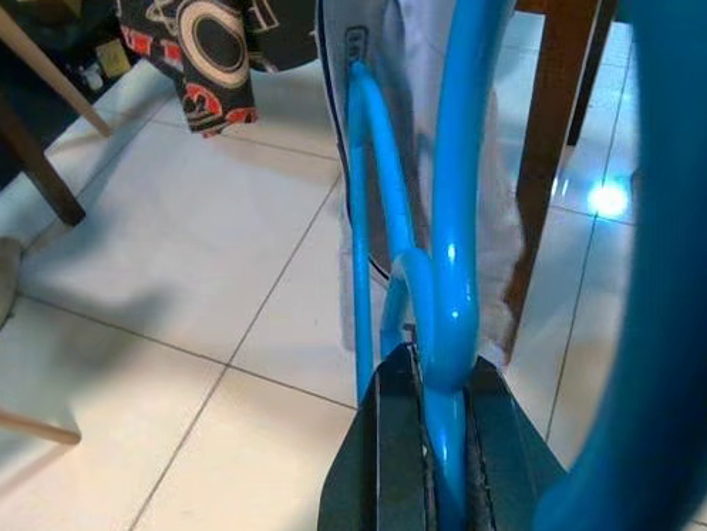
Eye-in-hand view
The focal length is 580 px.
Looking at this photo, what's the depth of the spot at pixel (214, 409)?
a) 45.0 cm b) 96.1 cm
b
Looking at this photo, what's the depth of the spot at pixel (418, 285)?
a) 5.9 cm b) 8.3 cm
b
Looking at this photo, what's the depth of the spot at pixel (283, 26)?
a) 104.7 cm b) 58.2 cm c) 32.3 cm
b
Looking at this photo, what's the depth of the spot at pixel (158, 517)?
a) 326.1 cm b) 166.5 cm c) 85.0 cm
c
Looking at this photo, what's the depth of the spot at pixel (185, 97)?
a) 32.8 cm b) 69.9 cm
b
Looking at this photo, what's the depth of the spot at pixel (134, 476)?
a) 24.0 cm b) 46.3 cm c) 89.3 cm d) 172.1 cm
c
